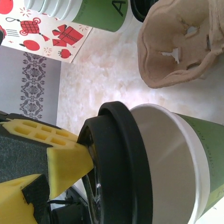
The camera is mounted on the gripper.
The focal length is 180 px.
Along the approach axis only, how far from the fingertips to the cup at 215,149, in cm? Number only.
2.9
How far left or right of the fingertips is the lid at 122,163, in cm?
0.7 to the left
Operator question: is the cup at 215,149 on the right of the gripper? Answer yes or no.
yes
